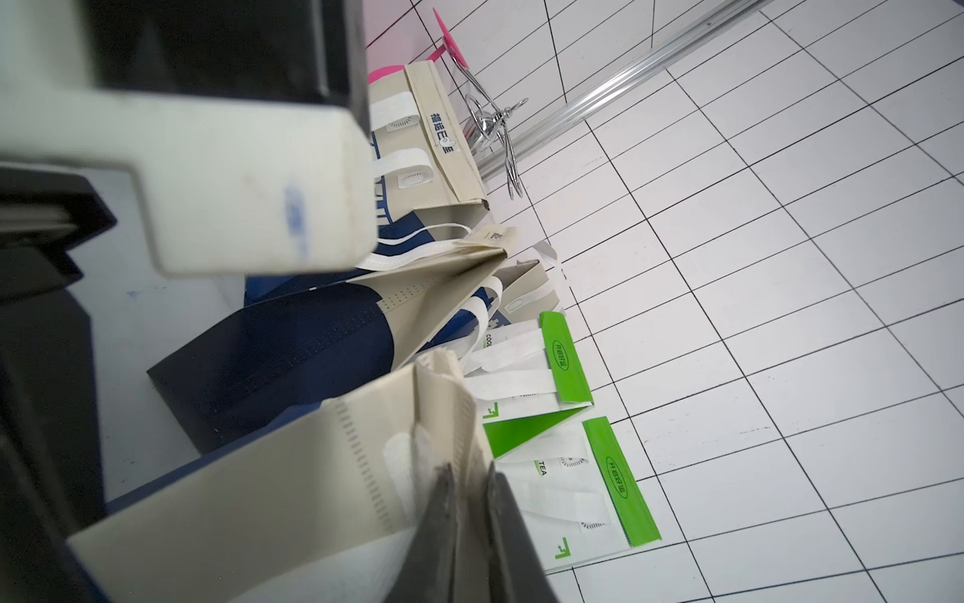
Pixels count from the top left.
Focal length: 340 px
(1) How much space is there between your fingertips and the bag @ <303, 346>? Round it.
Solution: 17 centimetres
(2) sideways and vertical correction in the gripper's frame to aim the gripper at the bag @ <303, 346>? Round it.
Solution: left: 11 centimetres / down: 4 centimetres
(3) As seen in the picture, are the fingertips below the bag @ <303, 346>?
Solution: yes
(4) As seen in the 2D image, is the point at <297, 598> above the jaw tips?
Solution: no
